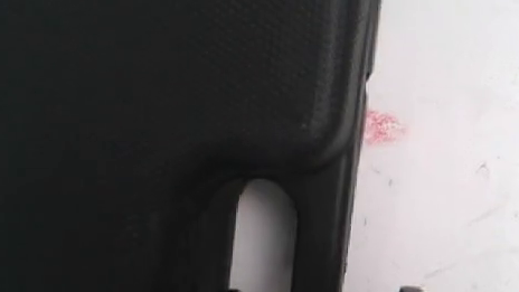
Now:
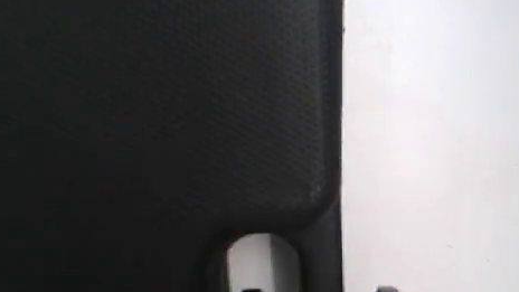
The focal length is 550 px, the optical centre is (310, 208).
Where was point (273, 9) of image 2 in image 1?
out of view
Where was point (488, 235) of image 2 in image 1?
out of view
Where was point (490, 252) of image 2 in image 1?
out of view
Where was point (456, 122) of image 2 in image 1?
out of view
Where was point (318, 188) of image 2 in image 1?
moved
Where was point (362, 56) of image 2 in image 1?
out of view
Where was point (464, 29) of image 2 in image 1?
out of view
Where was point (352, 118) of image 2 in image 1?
out of view
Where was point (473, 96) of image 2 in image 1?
out of view
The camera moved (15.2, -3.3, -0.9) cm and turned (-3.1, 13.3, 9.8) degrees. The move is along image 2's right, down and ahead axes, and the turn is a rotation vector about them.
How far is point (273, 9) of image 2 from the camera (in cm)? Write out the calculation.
Match in image 1: out of view, so can't triangulate
Depth ≈ 14.0 cm
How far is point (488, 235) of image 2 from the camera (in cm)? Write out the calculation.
Match in image 1: out of view, so can't triangulate
Depth ≈ 21.9 cm
